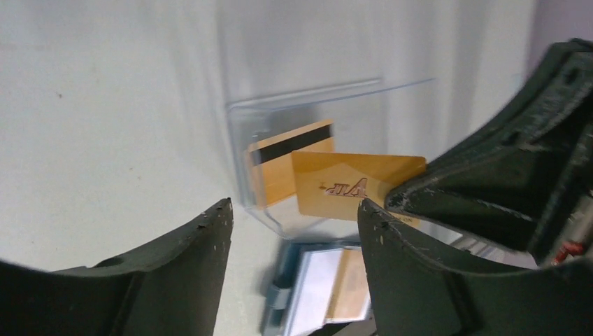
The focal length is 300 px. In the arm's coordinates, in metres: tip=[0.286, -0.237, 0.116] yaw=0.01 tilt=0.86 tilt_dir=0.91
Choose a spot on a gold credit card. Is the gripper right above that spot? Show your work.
Gold credit card: at (338, 178)
Going straight down, the gripper lands at: (212, 165)
Error right in the picture ≈ 0.053 m
Error up in the picture ≈ 0.000 m
Picture right, in the arm's axes = (cos(yaw), sin(yaw)) = (cos(0.01), sin(0.01)) = (1.000, 0.010)
Picture up, in the arm's axes = (-sin(yaw), cos(yaw)) = (-0.010, 1.000)
Move = error right * picture right + error up * picture up = 0.053 * (1.000, 0.010) + 0.000 * (-0.010, 1.000) = (0.053, 0.001) m
Target = tip + move = (0.286, -0.237) + (0.053, 0.001) = (0.339, -0.236) m
Length of the move = sqrt(0.053^2 + 0.001^2) = 0.053 m
Lined up (within 0.02 m)? 0.053 >= 0.02, so no
